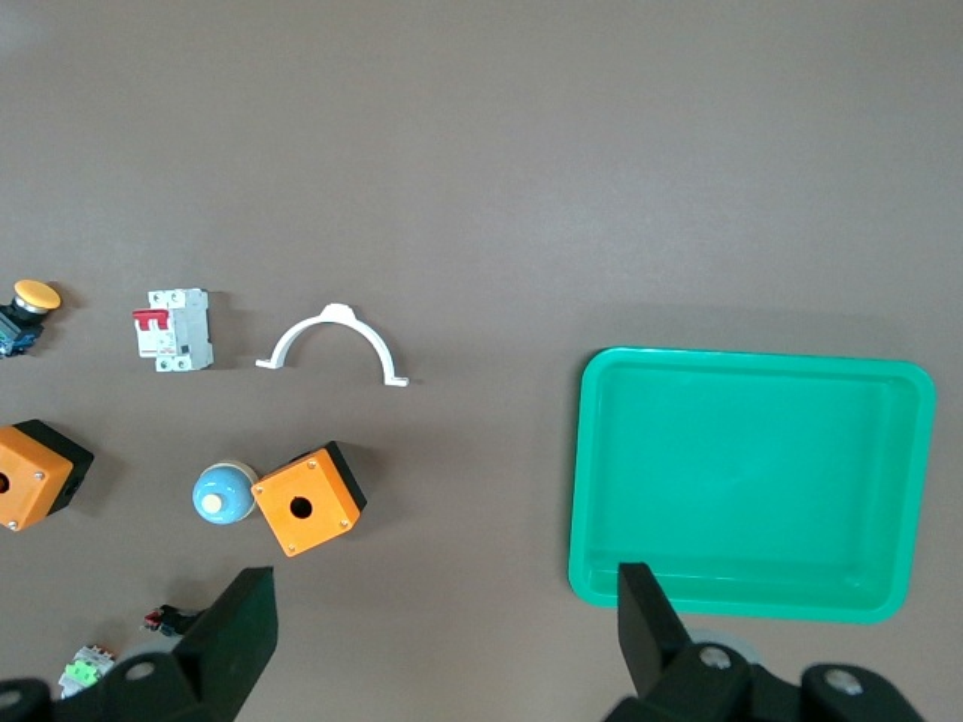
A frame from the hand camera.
Give the along-axis distance from the fingertip plane to the large white curved clip. In centimeters, please. Answer: 41.3
Tell me the sideways offset of the large white curved clip relative to the end effector. In centimeters, please. Answer: left: 12.7
